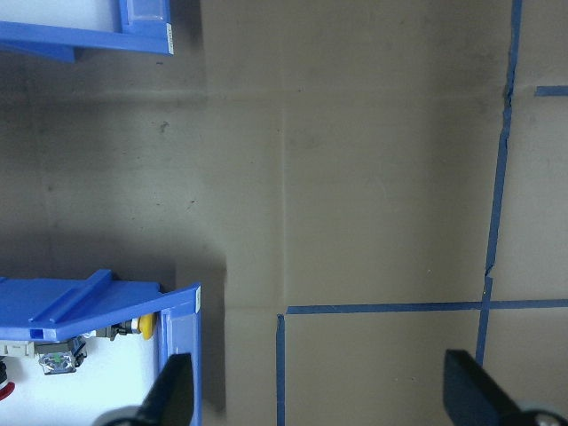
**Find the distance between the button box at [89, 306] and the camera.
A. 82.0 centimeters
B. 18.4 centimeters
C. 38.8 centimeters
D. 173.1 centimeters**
C

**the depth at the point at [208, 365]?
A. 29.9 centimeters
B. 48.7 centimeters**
B

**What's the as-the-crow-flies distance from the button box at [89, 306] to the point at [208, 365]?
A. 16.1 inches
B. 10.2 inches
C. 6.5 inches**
C

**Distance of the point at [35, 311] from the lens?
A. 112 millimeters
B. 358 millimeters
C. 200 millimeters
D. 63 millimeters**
B

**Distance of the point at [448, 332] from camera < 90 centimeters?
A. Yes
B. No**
A

